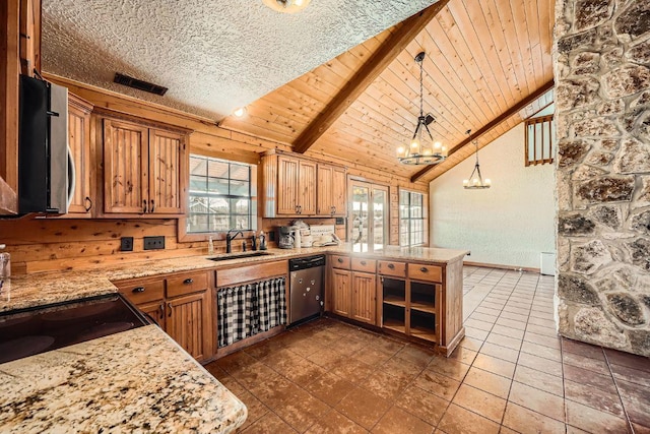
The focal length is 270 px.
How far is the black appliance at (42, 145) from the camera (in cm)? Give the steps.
Edges: (45, 80), (44, 213)
Physical size ≈ 35.7 cm
Size in pixels = √((45 - 44)² + (213 - 80)²) = 133 px
Distance = focal length × physical size / size in pixels = 270 × 35.7 / 133 = 72.5 cm
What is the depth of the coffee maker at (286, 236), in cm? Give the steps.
Edges: (285, 225), (285, 248)
Physical size ≈ 30.4 cm
Size in pixels = 248 - 225 = 23 px
Distance = focal length × physical size / size in pixels = 270 × 30.4 / 23 = 356.9 cm
